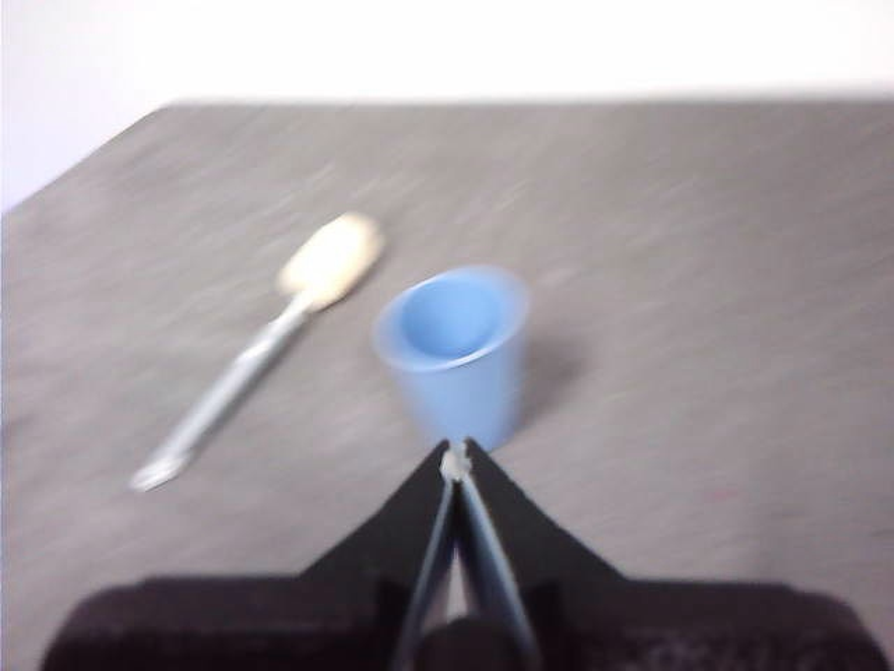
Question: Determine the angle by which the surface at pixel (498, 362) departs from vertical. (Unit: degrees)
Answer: approx. 8°

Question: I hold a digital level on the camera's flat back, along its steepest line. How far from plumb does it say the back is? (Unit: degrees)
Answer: approx. 43°

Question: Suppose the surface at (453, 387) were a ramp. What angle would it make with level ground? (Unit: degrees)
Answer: approx. 84°

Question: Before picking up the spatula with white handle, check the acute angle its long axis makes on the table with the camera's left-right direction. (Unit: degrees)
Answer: approx. 58°

